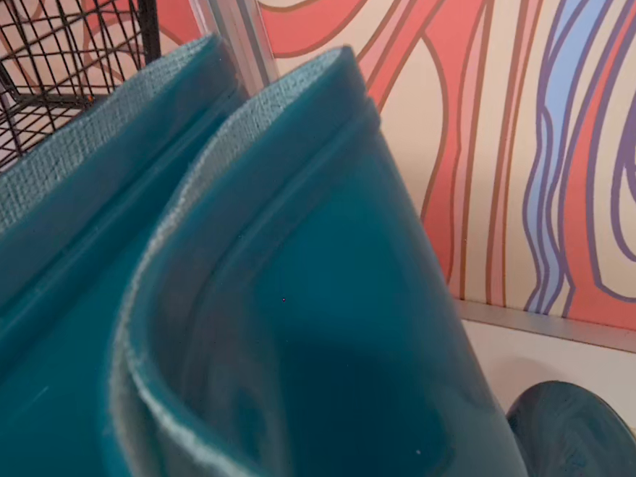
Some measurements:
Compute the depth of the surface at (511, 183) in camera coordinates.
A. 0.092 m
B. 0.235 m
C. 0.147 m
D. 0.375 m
D.
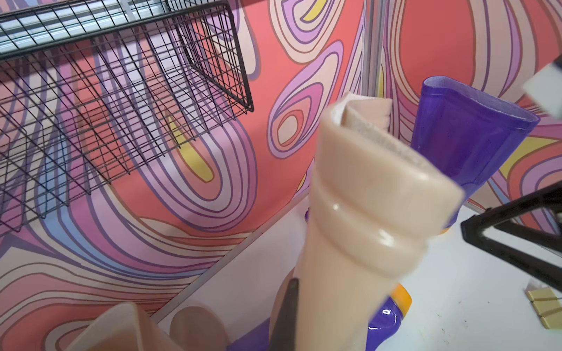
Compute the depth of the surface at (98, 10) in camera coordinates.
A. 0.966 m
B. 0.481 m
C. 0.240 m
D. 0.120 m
C.
